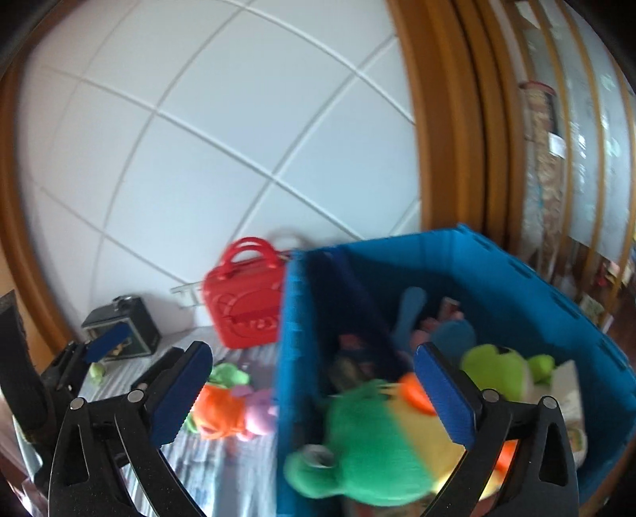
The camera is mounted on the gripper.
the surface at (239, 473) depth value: 35 cm
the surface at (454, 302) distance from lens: 52 cm
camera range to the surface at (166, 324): 77 cm
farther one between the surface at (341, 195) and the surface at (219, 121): The surface at (341, 195)
